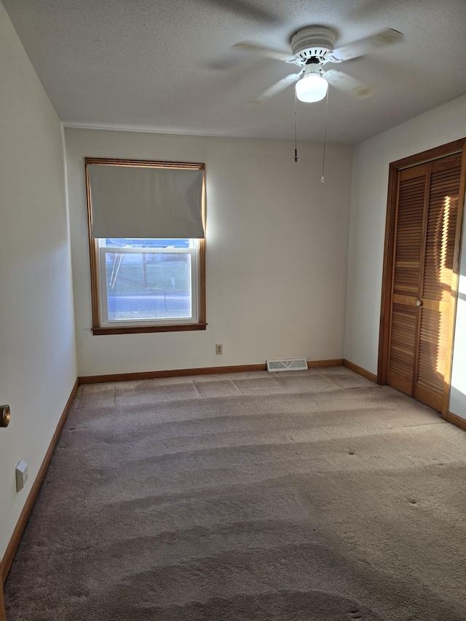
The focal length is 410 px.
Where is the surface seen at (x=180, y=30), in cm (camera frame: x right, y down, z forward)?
(-27, -147, 213)

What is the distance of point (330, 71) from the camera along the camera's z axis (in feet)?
8.57

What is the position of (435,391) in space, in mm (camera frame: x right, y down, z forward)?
(1722, 686, 3443)

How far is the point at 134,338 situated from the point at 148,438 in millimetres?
1457

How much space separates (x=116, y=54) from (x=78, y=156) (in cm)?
167

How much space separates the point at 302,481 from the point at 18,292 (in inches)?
73.9

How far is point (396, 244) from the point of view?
389 centimetres

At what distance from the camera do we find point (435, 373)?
345cm

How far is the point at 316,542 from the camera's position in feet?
6.20

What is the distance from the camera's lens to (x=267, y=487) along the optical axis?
2324 mm

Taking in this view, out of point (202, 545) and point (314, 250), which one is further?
point (314, 250)

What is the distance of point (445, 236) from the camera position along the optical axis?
10.7 feet

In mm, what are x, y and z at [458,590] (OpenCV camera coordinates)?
(908, 1127, 1635)

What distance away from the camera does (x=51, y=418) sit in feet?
9.02

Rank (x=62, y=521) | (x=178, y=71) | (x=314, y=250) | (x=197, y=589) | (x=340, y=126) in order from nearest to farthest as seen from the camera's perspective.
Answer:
(x=197, y=589)
(x=62, y=521)
(x=178, y=71)
(x=340, y=126)
(x=314, y=250)

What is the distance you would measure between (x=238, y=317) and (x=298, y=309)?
27.7 inches

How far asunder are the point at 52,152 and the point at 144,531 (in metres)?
2.73

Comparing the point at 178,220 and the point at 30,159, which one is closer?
the point at 30,159

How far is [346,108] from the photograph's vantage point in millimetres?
3281

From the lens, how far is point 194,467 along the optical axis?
8.36 ft

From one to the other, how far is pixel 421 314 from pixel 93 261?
3.12m

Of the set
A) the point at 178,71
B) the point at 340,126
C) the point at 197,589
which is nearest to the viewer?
the point at 197,589

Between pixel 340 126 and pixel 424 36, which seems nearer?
pixel 424 36
